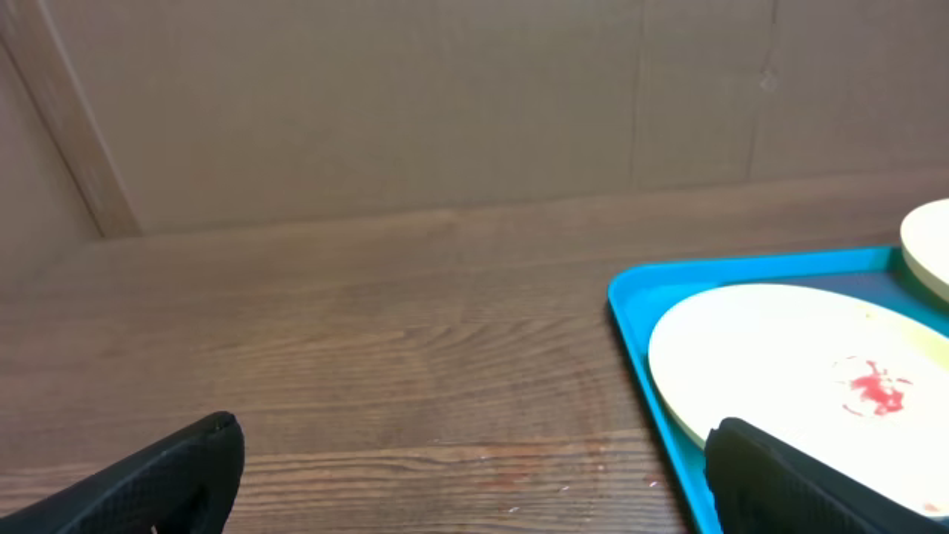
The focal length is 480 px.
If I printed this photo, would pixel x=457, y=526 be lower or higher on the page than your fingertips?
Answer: lower
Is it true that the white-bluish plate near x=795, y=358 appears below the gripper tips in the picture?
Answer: no
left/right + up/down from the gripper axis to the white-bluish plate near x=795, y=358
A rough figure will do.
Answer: 22 centimetres right / 12 centimetres down
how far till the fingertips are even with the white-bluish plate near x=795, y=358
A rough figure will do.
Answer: roughly 19 centimetres
